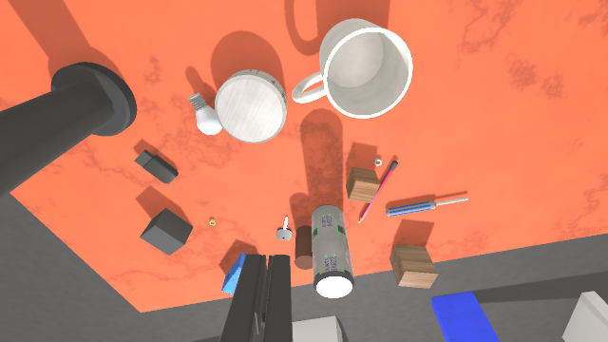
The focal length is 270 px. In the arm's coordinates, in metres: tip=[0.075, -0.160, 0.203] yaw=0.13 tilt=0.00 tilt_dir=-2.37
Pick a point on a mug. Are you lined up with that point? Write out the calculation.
Mug: pixel (360, 69)
Going straight down, the gripper lands at: (295, 71)
Gap right in the picture ≈ 0.078 m
Gap up in the picture ≈ 0.006 m
Picture right, in the arm's axes = (cos(yaw), sin(yaw)) = (cos(0.13), sin(0.13)) = (0.992, 0.130)
Picture up, in the arm's axes = (-sin(yaw), cos(yaw)) = (-0.130, 0.992)
Move = gap right × picture right + gap up × picture up = 0.078 × (0.992, 0.130) + 0.006 × (-0.130, 0.992) = (0.077, 0.016) m
Goal = tip + move = (0.075, -0.160) + (0.077, 0.016) = (0.152, -0.144) m
Distance to move = √(0.077² + 0.016²) = 0.079 m
Lined up (within 0.02 m)? 0.079 ≥ 0.02, so no
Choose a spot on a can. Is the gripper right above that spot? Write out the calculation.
Can: pixel (251, 106)
Going straight down, the gripper lands at: (295, 71)
Gap right in the picture ≈ -0.049 m
Gap up in the picture ≈ -0.034 m
Picture right, in the arm's axes = (cos(yaw), sin(yaw)) = (cos(0.13), sin(0.13)) = (0.992, 0.130)
Picture up, in the arm's axes = (-sin(yaw), cos(yaw)) = (-0.130, 0.992)
Move = gap right × picture right + gap up × picture up = -0.049 × (0.992, 0.130) + (-0.034) × (-0.130, 0.992) = (-0.044, -0.040) m
Goal = tip + move = (0.075, -0.160) + (-0.044, -0.040) = (0.031, -0.200) m
Distance to move = √((-0.044)² + (-0.040)²) = 0.059 m
Lined up (within 0.02 m)? 0.059 ≥ 0.02, so no
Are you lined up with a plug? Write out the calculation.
Plug: pixel (157, 166)
Going straight down, the gripper lands at: (295, 71)
Gap right in the picture ≈ -0.193 m
Gap up in the picture ≈ -0.135 m
Picture right, in the arm's axes = (cos(yaw), sin(yaw)) = (cos(0.13), sin(0.13)) = (0.992, 0.130)
Picture up, in the arm's axes = (-sin(yaw), cos(yaw)) = (-0.130, 0.992)
Move = gap right × picture right + gap up × picture up = -0.193 × (0.992, 0.130) + (-0.135) × (-0.130, 0.992) = (-0.174, -0.159) m
Goal = tip + move = (0.075, -0.160) + (-0.174, -0.159) = (-0.099, -0.319) m
Distance to move = √((-0.174)² + (-0.159)²) = 0.236 m
Lined up (within 0.02 m)? 0.236 ≥ 0.02, so no
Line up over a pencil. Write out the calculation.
Pencil: pixel (383, 183)
Going straight down, the gripper lands at: (295, 71)
Gap right in the picture ≈ 0.136 m
Gap up in the picture ≈ -0.156 m
Picture right, in the arm's axes = (cos(yaw), sin(yaw)) = (cos(0.13), sin(0.13)) = (0.992, 0.130)
Picture up, in the arm's axes = (-sin(yaw), cos(yaw)) = (-0.130, 0.992)
Move = gap right × picture right + gap up × picture up = 0.136 × (0.992, 0.130) + (-0.156) × (-0.130, 0.992) = (0.155, -0.137) m
Goal = tip + move = (0.075, -0.160) + (0.155, -0.137) = (0.230, -0.297) m
Distance to move = √(0.155² + (-0.137)²) = 0.207 m
Lined up before the move (within 0.02 m)? 0.207 ≥ 0.02, so no
